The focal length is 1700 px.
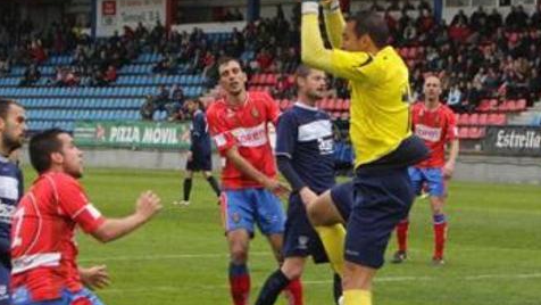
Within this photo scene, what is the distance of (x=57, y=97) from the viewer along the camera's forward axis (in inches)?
2705

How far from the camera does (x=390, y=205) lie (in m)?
10.9

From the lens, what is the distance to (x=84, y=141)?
57069mm

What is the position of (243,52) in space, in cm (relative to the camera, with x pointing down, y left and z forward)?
(-381, 102, 6523)

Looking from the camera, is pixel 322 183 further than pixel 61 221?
Yes

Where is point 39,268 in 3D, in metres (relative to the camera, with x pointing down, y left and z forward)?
(0.63, 1.27, 9.42)

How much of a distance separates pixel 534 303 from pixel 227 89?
3.90 m

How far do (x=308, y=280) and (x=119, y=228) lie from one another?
924 centimetres

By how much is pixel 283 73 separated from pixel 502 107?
1235 centimetres

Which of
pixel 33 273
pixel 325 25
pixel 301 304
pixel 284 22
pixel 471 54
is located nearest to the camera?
pixel 33 273

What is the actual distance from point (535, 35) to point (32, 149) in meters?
46.0

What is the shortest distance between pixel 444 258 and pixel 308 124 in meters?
7.75

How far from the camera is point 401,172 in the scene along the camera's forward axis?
11.0m

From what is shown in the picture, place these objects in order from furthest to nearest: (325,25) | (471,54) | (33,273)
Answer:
(471,54), (325,25), (33,273)

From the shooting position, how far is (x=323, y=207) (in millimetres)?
12223

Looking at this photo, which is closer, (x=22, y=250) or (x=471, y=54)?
(x=22, y=250)

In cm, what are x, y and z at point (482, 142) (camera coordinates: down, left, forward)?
(-26, -585, 4686)

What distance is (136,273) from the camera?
19124mm

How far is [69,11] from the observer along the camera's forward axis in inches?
3120

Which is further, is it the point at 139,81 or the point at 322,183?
the point at 139,81

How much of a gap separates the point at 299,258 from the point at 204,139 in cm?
2029

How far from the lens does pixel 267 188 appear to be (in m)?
13.9

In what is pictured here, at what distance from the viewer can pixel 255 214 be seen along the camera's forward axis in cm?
1437
